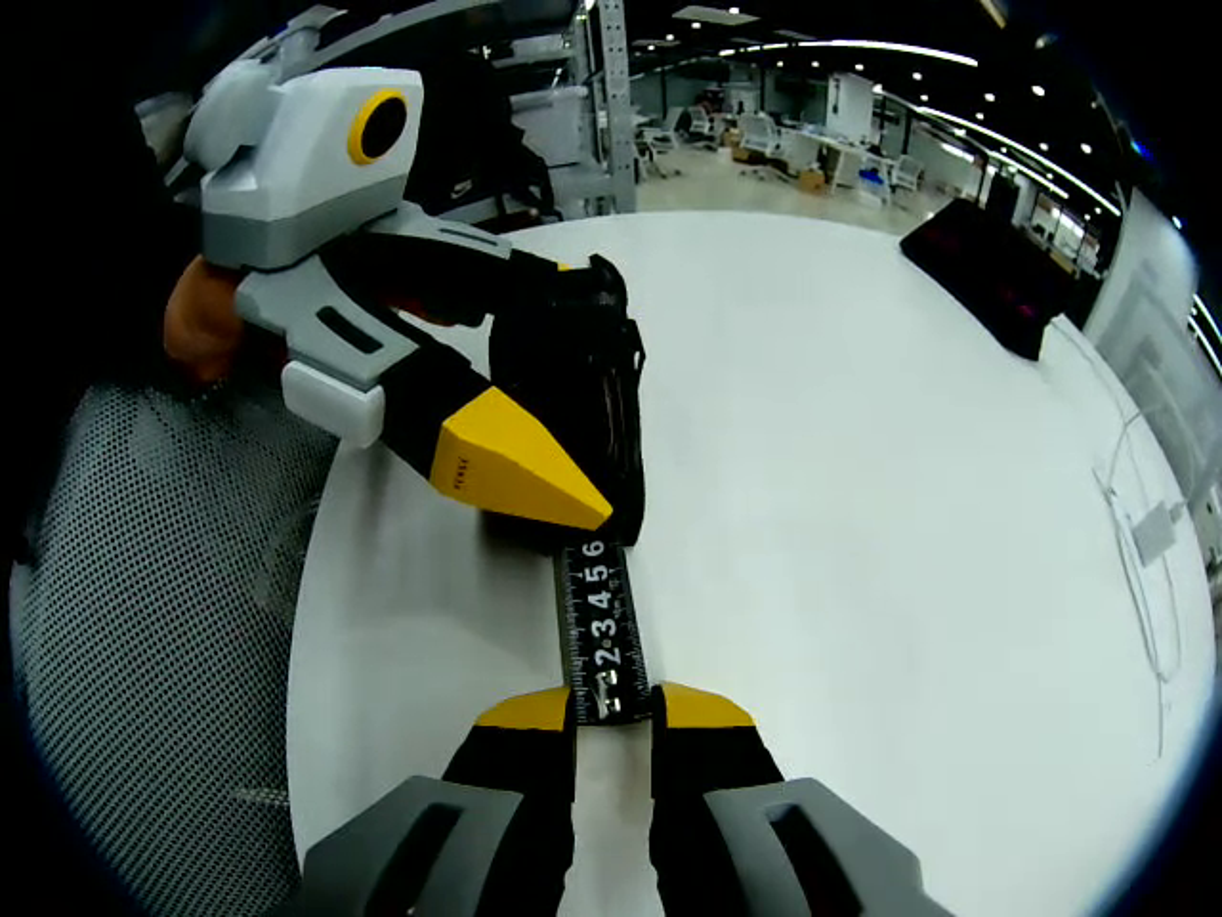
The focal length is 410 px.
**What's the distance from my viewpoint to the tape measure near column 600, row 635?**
114mm

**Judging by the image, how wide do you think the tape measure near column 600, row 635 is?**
22mm

